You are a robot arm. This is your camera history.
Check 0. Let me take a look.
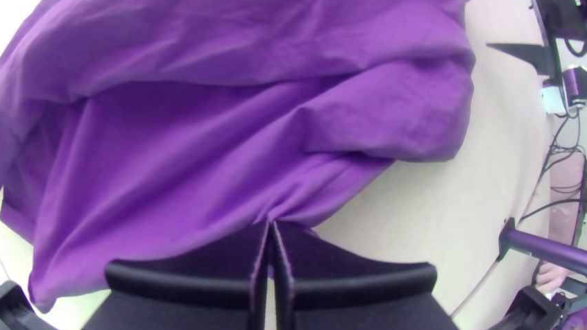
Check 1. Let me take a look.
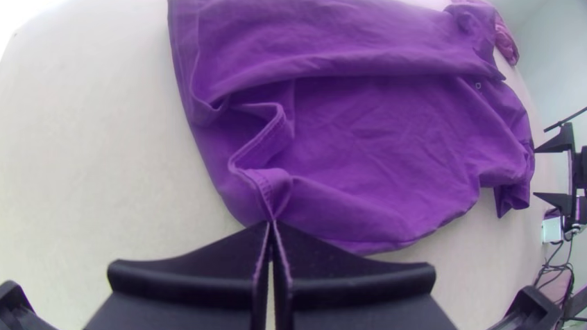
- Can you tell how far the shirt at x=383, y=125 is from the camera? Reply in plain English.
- Close to 211 mm.
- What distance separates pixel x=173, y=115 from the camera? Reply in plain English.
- The depth is 171 mm.
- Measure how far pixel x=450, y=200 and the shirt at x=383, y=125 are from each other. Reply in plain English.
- Roughly 106 mm in a straight line.
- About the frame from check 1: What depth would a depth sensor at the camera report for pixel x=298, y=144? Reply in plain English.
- Roughly 186 mm from the viewpoint.
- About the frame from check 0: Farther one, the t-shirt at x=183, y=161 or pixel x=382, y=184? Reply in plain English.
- Pixel x=382, y=184 is further.
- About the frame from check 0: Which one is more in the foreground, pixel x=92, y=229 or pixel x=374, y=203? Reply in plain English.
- Looks like pixel x=92, y=229.
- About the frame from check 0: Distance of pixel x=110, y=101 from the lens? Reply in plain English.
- Depth: 117 mm.
